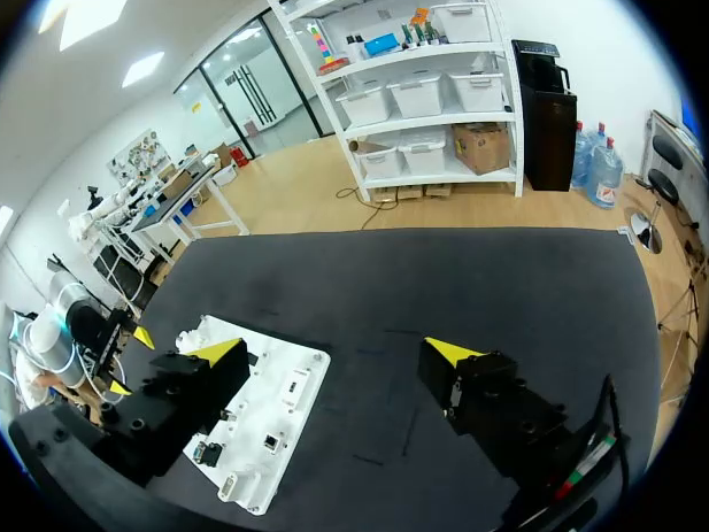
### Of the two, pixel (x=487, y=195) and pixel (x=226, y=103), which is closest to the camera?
Pixel (x=487, y=195)

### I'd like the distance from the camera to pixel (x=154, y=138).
7.3 ft

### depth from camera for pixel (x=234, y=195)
9.2 ft

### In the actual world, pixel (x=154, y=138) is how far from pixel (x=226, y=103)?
4.0 ft

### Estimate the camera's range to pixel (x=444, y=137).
4.1 ft

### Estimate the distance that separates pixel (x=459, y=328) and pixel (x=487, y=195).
4.6 ft

